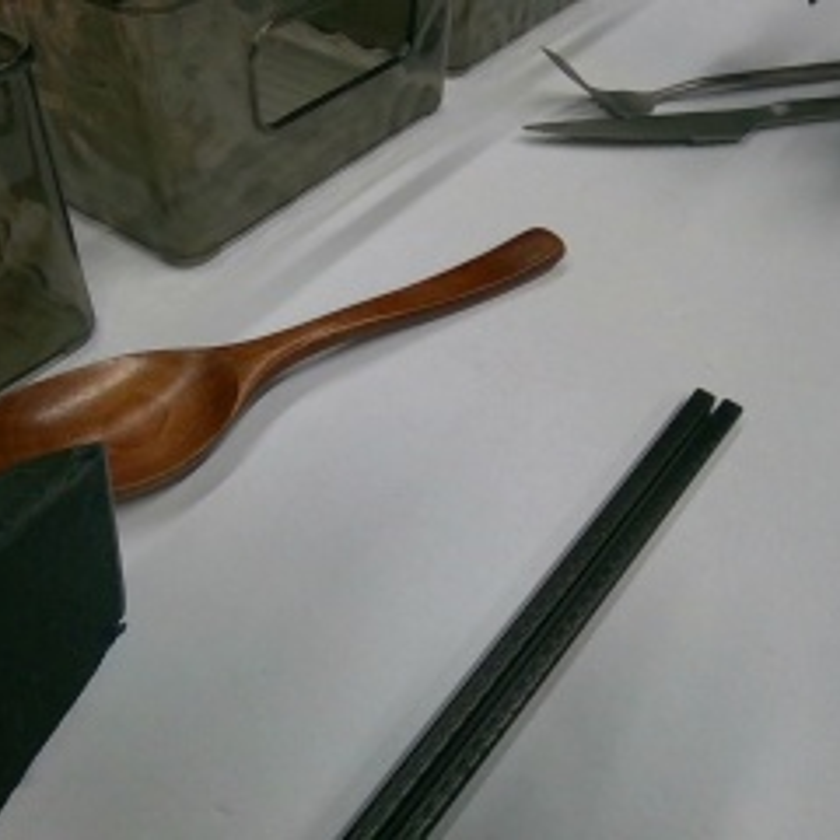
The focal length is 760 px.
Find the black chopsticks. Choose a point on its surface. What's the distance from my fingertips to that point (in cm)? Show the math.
Where the fingertips would meet: pixel (485, 471), depth: about 11.4 cm
Black chopsticks: pixel (554, 607), depth: about 16.7 cm
Forward = object depth - fingertip depth = 16.7 - 11.4 = 5.3 cm
Right of the fingertips: about 2.0 cm
Down from the fingertips: about 3.4 cm
Total distance = sqrt(forward^2 + right^2 + down^2) = sqrt(5.3^2 + 2.0^2 + 3.4^2) = 6.6 cm
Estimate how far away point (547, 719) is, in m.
0.152
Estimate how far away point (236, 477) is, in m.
0.185
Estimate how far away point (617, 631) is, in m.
0.166
